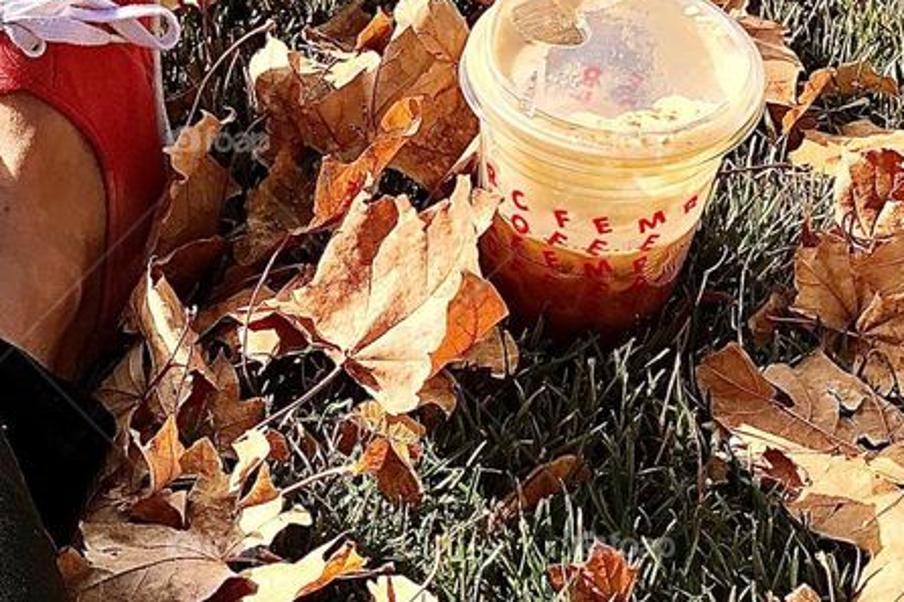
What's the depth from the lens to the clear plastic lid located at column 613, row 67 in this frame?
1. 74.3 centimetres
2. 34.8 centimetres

1

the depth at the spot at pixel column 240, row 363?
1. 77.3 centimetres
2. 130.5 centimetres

1

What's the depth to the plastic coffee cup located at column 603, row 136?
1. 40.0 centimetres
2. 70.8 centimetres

2

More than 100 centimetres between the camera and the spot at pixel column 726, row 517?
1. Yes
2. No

2

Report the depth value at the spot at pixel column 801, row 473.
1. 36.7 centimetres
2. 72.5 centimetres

2

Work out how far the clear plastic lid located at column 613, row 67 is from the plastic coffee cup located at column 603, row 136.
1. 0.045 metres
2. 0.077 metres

1

